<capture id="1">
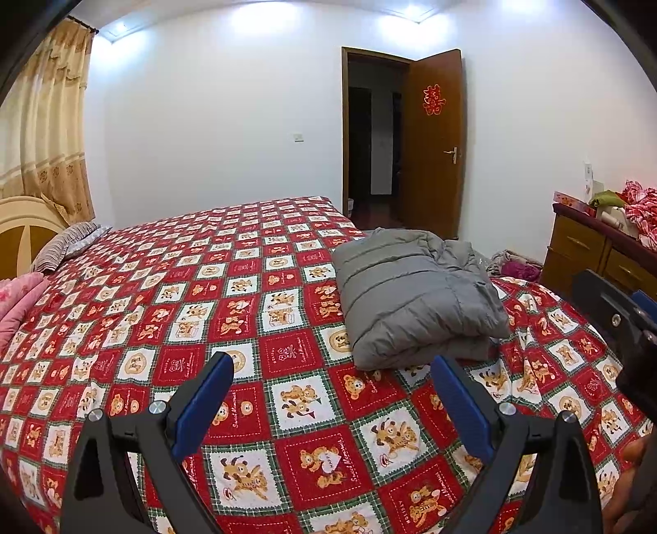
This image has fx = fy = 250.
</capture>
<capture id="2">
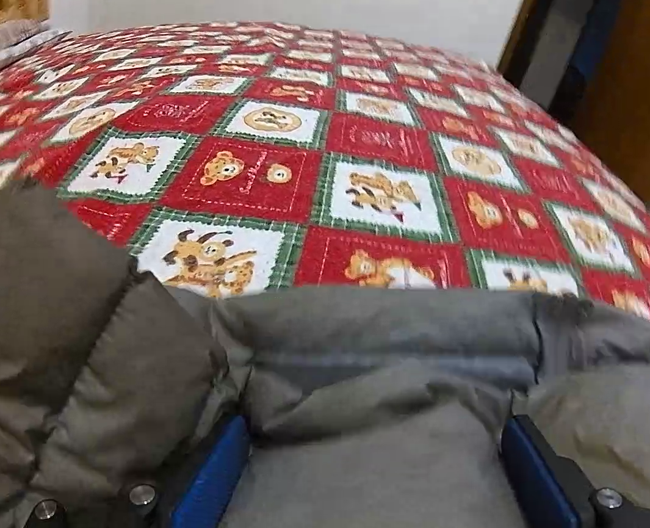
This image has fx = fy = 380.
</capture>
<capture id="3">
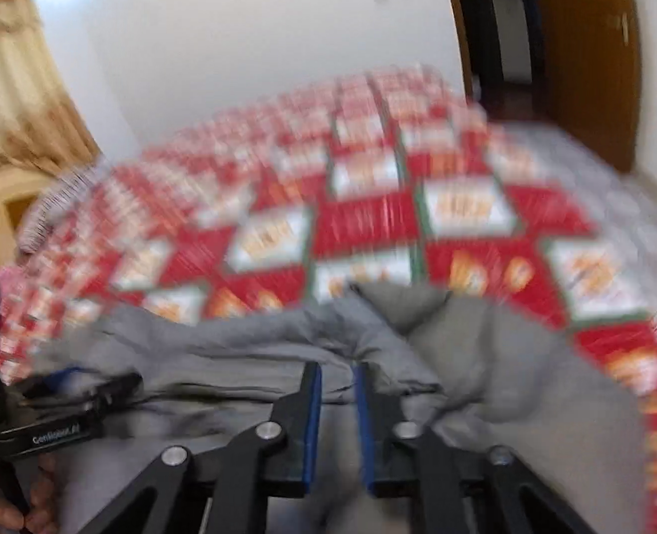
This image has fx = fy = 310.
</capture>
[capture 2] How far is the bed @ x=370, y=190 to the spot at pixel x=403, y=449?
Best guess: 0.20m.
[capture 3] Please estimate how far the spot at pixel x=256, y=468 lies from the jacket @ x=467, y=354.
They're about 0.10m apart.
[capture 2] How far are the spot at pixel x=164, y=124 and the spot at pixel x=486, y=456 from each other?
The distance is about 0.34m.
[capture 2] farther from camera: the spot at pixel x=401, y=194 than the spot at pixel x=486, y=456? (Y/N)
Y
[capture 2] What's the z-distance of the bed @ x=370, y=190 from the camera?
0.26m, roughly.
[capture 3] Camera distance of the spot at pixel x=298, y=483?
Roughly 0.06m from the viewpoint.
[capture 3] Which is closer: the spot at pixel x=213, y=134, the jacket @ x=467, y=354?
The jacket @ x=467, y=354 sits closer.
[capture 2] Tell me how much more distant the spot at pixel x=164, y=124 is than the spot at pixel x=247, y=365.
Something like 0.18m.
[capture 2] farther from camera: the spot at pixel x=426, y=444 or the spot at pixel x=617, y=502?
The spot at pixel x=426, y=444.
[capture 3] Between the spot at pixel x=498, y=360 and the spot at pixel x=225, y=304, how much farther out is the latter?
Approximately 0.13m.
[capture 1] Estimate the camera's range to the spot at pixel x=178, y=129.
The depth is 1.62m.
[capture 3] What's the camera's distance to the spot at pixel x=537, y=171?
About 0.27m from the camera.
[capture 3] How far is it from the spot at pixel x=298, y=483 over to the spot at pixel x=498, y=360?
Best guess: 0.10m.
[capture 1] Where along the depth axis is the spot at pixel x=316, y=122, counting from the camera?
Roughly 2.01m from the viewpoint.
